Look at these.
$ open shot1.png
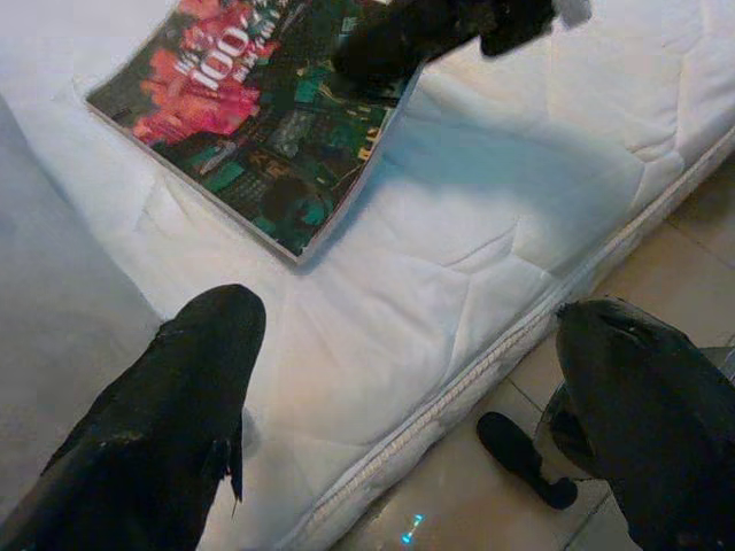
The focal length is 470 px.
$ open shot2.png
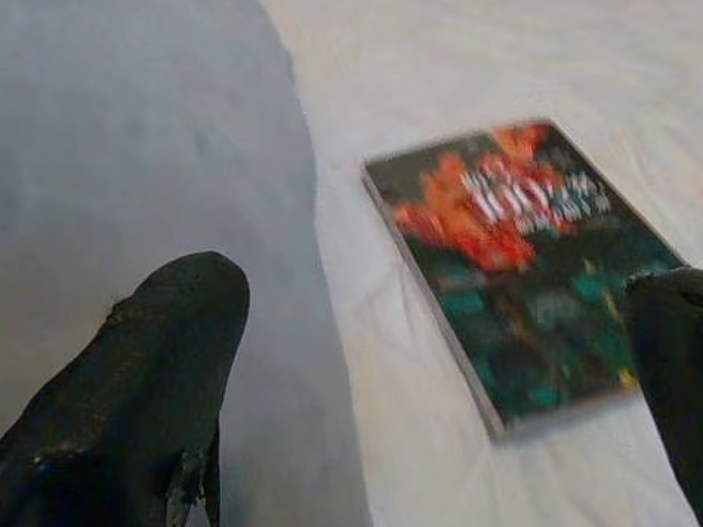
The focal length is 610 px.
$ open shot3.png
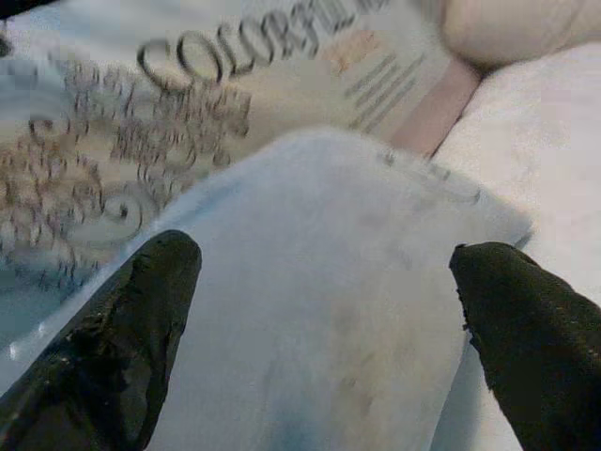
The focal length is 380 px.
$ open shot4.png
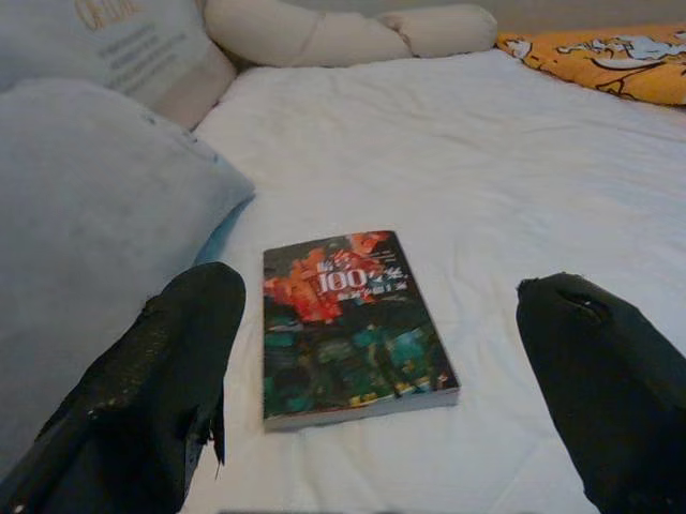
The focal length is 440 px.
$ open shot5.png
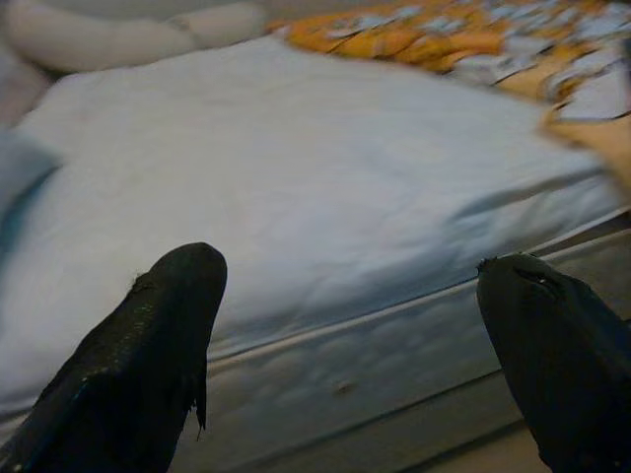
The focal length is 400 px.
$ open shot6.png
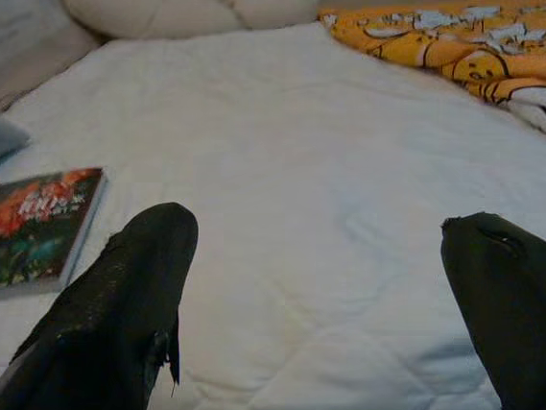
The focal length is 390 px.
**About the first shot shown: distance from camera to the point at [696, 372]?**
It's about 2.8 inches away.

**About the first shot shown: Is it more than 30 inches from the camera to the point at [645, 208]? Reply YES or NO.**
NO

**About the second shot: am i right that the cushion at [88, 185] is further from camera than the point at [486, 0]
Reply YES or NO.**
NO

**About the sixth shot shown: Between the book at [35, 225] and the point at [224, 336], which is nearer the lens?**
It's the point at [224, 336].

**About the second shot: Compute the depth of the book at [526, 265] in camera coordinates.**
About 13.5 inches.

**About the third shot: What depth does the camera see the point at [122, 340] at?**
The depth is 2.5 inches.

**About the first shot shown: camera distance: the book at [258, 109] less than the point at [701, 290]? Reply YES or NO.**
YES

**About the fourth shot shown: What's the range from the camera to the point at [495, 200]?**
22.1 inches.

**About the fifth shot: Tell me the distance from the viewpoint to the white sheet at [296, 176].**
It's roughly 24.3 inches from the lens.

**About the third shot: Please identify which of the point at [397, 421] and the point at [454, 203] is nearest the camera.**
The point at [397, 421] is nearer.

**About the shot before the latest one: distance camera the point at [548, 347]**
The depth is 2.9 inches.

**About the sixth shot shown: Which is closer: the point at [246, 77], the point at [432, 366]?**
Should be the point at [432, 366].

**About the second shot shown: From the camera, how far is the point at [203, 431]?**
It's 3.4 inches away.

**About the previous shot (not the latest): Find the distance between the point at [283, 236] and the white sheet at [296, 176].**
~5.3 inches

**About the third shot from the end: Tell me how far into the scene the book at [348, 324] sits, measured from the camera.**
Maybe 14.8 inches.

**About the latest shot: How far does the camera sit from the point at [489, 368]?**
Its depth is about 3.1 inches.

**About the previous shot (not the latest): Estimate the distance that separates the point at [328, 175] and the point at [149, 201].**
Best guess: 10.5 inches.

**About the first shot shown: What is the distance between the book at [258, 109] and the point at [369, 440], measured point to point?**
Around 8.6 inches.

